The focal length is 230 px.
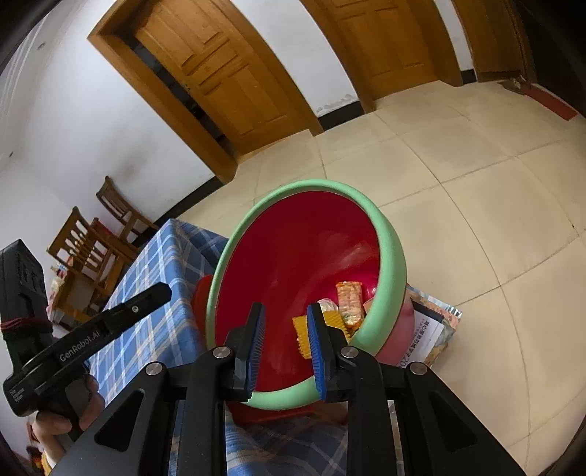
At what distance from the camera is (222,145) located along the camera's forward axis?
2130 mm

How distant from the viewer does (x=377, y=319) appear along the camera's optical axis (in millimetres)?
135

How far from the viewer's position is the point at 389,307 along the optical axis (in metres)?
0.138

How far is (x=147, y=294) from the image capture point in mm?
151

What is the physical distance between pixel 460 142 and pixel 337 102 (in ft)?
3.043

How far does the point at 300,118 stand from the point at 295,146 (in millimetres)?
286

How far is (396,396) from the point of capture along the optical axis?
6.3 cm

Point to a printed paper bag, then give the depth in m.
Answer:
[432,333], 0.299 m

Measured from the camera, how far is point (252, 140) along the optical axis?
1932 mm

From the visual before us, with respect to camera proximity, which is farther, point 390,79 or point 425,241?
point 390,79

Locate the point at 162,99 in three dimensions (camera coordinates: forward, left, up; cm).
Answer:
(127.7, 98.8, 118.6)

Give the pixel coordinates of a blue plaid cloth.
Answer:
(160, 278)

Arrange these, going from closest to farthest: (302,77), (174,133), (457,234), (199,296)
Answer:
(199,296)
(457,234)
(302,77)
(174,133)

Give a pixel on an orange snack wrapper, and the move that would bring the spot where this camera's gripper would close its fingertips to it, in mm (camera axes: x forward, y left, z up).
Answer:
[349, 301], offset (249, -106, -53)

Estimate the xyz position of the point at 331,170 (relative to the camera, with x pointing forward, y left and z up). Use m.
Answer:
(1.204, -0.242, 0.450)

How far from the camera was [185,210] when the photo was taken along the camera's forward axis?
7.054ft

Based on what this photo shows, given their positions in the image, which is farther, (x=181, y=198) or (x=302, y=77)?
(x=181, y=198)

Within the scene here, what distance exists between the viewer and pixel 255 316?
104 millimetres

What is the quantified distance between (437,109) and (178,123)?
1.899 metres

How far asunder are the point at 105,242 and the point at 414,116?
231.7cm
